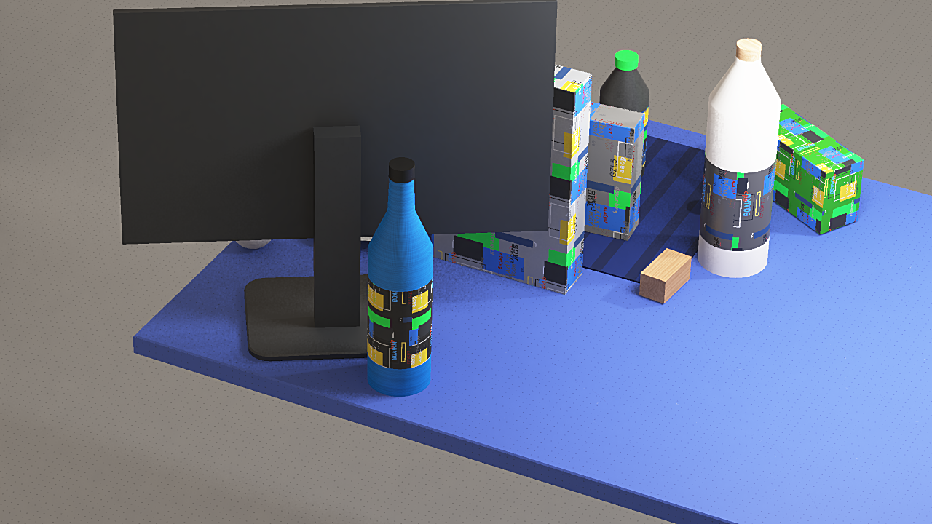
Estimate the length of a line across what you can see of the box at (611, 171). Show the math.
Real span: about 6.8 cm
Endpoints: (587, 170), (641, 173)
Apparent span = sqrt((641 - 587)^2 + (173 - 170)^2) = 54 px
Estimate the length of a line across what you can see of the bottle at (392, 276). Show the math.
Real span: about 7.5 cm
Endpoints: (367, 276), (431, 277)
Apparent span = sqrt((431 - 367)^2 + (277 - 276)^2) = 64 px
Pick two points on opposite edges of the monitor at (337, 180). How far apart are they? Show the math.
Real span: about 51.2 cm
Endpoints: (120, 187), (549, 175)
Apparent span = sqrt((549 - 120)^2 + (187 - 175)^2) = 429 px
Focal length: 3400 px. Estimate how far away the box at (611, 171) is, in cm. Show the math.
Distance = focal length * real span / apparent span = 3400 * 6.8 / 54 = 428.1 cm
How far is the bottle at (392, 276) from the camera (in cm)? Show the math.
Distance = focal length * real span / apparent span = 3400 * 7.5 / 64 = 398.4 cm
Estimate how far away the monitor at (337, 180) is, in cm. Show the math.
Distance = focal length * real span / apparent span = 3400 * 51.2 / 429 = 405.8 cm
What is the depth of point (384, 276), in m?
3.946
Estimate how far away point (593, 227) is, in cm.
433.2
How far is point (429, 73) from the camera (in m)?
3.982
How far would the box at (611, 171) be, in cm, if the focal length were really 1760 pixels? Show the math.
Distance = focal length * real span / apparent span = 1760 * 6.8 / 54 = 221.6 cm
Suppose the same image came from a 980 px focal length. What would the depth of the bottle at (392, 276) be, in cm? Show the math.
Distance = focal length * real span / apparent span = 980 * 7.5 / 64 = 114.8 cm
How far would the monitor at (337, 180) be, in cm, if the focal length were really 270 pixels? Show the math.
Distance = focal length * real span / apparent span = 270 * 51.2 / 429 = 32.2 cm
